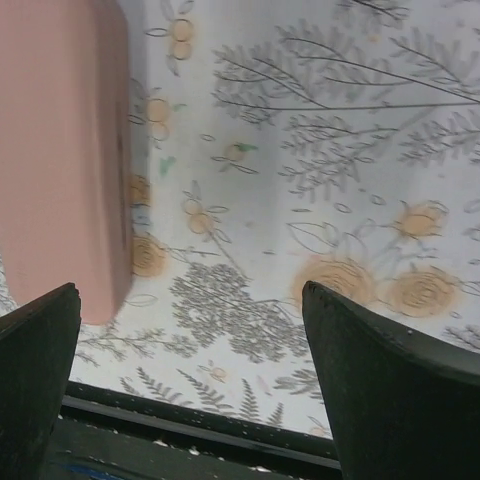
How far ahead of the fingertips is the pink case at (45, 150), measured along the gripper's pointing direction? about 6.7 cm
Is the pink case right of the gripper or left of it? left
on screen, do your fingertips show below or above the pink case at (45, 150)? below
